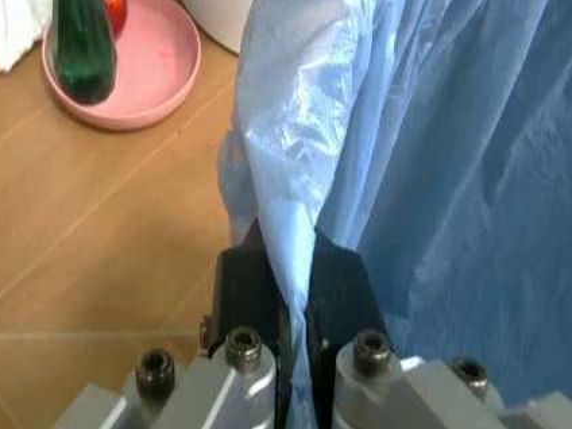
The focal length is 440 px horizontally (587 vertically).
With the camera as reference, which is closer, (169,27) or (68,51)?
(68,51)

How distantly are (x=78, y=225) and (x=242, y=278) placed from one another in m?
0.441

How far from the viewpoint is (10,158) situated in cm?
50.7

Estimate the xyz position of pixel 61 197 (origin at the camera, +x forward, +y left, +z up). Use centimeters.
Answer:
(50.0, 26.8, 1.5)

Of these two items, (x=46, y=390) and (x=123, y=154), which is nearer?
(x=46, y=390)

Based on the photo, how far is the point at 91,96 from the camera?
555 millimetres

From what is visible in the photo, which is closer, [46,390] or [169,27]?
[46,390]

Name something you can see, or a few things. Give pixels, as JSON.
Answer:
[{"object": "light-blue bag", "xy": [493, 116]}]

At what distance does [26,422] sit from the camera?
1.269 feet

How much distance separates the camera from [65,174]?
1.688 ft

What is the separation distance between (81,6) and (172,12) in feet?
0.547

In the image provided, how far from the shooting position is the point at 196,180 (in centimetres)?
55.5

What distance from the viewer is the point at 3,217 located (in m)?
0.471

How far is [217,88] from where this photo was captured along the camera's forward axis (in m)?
0.636

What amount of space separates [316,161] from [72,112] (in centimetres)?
53.1

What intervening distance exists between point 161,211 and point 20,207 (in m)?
0.161

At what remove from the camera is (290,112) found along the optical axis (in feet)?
0.394

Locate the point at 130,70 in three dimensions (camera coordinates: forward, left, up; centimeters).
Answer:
(60.1, 21.9, 15.1)
